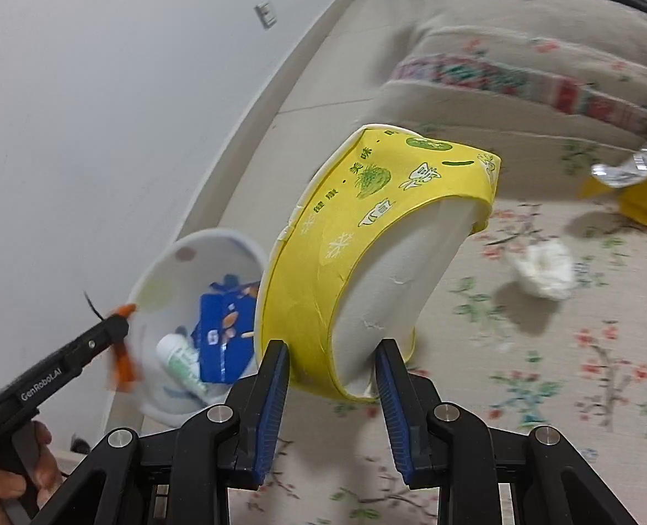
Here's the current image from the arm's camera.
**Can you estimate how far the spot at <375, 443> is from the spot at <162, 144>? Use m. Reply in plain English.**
A straight line from the spot at <162, 144> to the spot at <375, 443> would be 0.72 metres long.

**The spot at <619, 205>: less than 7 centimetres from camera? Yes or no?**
No

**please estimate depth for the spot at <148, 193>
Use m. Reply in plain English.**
The camera is separated from the spot at <148, 193> by 0.64 metres.

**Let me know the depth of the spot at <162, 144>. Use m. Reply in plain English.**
The z-distance from the camera to the spot at <162, 144> is 0.66 metres.

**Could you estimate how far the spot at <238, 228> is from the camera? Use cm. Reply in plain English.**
The camera is separated from the spot at <238, 228> by 78 centimetres.

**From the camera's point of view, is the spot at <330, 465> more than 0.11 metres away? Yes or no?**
Yes

